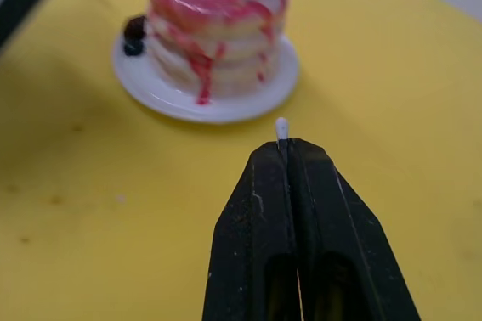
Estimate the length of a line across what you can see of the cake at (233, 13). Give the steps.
Real span ~ 7.2 cm
Edges: (150, 2), (284, 20)
Span in the image = sqrt((284 - 150)**2 + (20 - 2)**2) = 135 px
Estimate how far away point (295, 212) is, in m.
0.070
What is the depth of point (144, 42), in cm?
21.1
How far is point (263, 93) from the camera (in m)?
0.201
